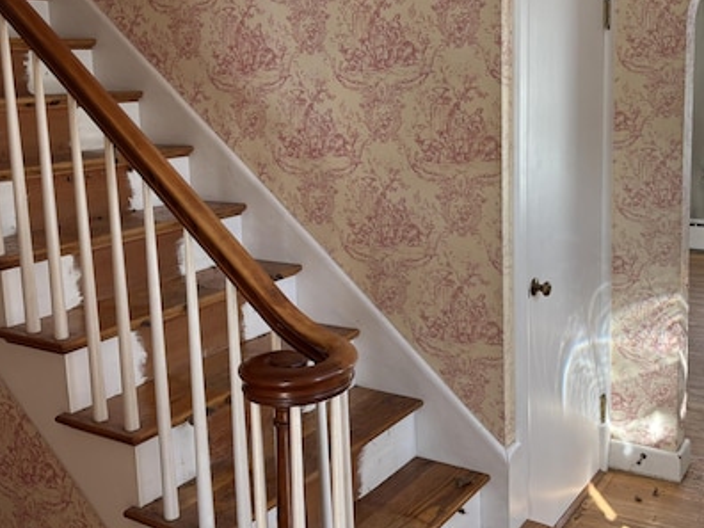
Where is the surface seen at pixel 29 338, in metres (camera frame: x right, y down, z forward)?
(-0.78, 0.18, 2.06)

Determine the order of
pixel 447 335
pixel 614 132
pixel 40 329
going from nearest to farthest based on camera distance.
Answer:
pixel 40 329 < pixel 447 335 < pixel 614 132

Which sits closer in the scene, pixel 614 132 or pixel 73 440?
pixel 73 440

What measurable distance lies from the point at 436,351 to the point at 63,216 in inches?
47.8

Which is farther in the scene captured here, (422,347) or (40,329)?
(422,347)

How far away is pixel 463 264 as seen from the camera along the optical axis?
2433 mm

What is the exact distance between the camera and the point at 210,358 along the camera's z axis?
8.27 feet

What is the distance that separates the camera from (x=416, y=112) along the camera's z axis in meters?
2.41

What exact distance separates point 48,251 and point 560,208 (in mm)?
1595

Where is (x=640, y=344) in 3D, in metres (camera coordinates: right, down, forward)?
(1.11, 0.31, 3.20)

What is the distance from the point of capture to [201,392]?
181cm

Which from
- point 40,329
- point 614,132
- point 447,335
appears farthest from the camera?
point 614,132

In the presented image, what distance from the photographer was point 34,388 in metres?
2.16

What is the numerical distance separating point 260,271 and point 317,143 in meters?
1.10

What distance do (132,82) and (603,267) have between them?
6.11 feet

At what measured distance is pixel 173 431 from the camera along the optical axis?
212cm

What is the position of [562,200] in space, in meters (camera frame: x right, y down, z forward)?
(0.70, -0.21, 2.74)

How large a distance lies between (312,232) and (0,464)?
3.67ft

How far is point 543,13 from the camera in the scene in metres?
2.47

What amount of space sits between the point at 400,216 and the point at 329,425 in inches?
45.5

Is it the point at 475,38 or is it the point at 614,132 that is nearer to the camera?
the point at 475,38

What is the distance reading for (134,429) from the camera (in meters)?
1.98

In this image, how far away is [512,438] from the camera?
2546 mm
